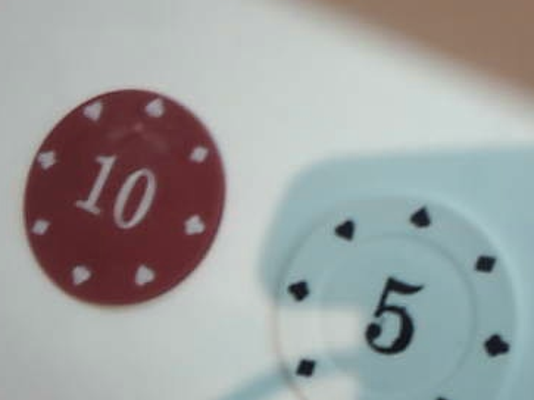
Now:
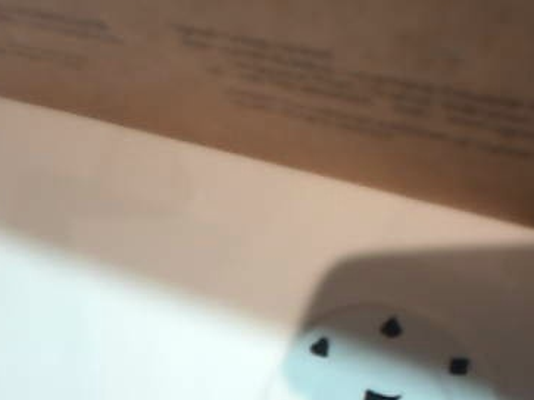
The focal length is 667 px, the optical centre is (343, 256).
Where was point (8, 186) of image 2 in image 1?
out of view
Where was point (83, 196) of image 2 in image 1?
out of view
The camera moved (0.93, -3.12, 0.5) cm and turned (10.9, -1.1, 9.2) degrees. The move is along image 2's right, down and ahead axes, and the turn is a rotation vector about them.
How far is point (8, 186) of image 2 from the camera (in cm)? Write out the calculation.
Match in image 1: out of view, so can't triangulate
Depth ≈ 13.9 cm
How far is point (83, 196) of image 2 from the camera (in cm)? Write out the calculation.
Match in image 1: out of view, so can't triangulate
Depth ≈ 13.3 cm
